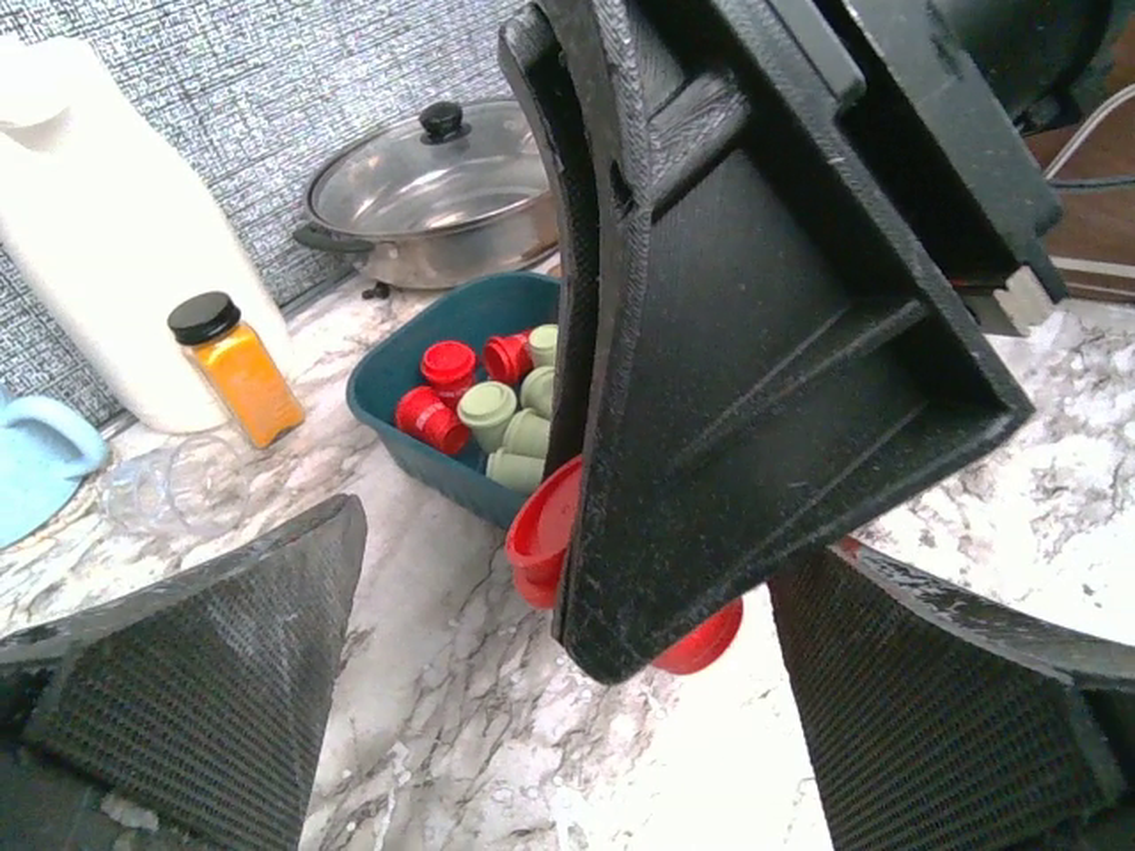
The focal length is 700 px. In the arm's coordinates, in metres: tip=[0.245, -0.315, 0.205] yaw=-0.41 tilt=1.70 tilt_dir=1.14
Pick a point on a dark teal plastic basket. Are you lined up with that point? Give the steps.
Dark teal plastic basket: at (509, 302)
Going straight down, the gripper lands at: (537, 511)
Offset right in the picture ≈ -0.061 m
Offset up in the picture ≈ 0.329 m
Picture right, in the arm's axes = (cos(yaw), sin(yaw)) = (cos(-0.41), sin(-0.41)) = (0.917, -0.399)
Picture up, in the arm's axes = (-sin(yaw), cos(yaw)) = (0.399, 0.917)
Move = offset right · picture right + offset up · picture up = -0.061 · (0.917, -0.399) + 0.329 · (0.399, 0.917) = (0.075, 0.326) m
Goal = tip + move = (0.245, -0.315) + (0.075, 0.326) = (0.320, 0.011) m
Length of the move = √(0.075² + 0.326²) = 0.335 m
Lined up (within 0.02 m)? 0.335 ≥ 0.02, so no
